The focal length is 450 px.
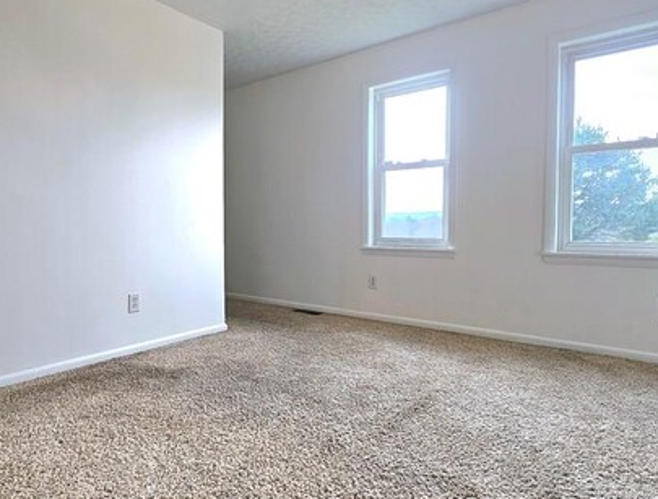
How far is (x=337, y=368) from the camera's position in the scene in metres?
2.61

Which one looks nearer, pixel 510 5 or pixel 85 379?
pixel 85 379

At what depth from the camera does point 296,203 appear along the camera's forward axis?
4.42m

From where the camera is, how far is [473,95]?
345 centimetres

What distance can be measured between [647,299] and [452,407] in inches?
63.4

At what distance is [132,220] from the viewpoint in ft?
8.86

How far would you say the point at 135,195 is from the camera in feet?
8.92

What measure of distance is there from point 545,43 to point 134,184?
2.84 meters

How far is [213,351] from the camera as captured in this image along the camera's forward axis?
9.29 ft

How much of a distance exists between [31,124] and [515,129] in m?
3.06

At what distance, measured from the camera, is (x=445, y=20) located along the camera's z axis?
3.42 meters

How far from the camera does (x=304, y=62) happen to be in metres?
4.13

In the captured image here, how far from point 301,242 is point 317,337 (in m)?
1.33

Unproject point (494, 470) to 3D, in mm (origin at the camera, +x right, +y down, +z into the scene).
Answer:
(528, 728, 1600)

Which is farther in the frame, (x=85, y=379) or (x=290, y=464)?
(x=85, y=379)

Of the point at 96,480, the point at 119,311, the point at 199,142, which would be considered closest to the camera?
the point at 96,480

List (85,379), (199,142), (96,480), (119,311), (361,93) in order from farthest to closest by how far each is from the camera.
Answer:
(361,93) → (199,142) → (119,311) → (85,379) → (96,480)

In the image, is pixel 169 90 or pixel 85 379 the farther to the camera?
pixel 169 90

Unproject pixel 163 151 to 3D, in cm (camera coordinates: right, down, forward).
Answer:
(-114, -66, 290)

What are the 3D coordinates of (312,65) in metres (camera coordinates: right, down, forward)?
(-0.18, -1.72, 4.20)

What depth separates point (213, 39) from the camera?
325 centimetres

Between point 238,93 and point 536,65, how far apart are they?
2846 millimetres

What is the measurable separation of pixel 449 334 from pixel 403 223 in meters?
0.96
